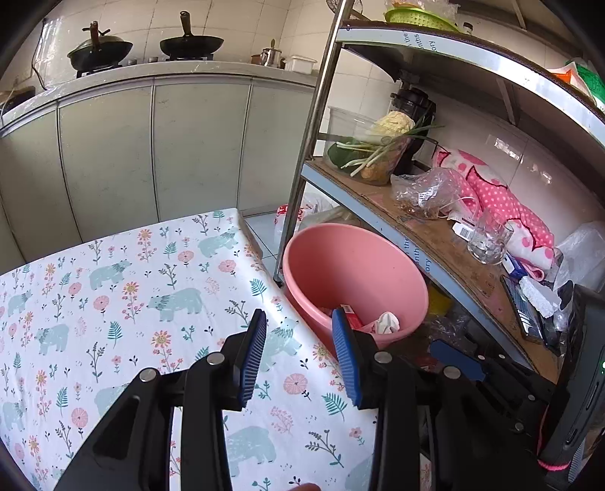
In camera coordinates, the table at (113,302) has a depth of 20.5 centimeters.
The metal shelf rack at (434,234) lies at roughly 40.0 centimeters from the camera.
Of the pink bucket at (355,272) and the spot at (107,329), the one with the larger depth is the pink bucket at (355,272).
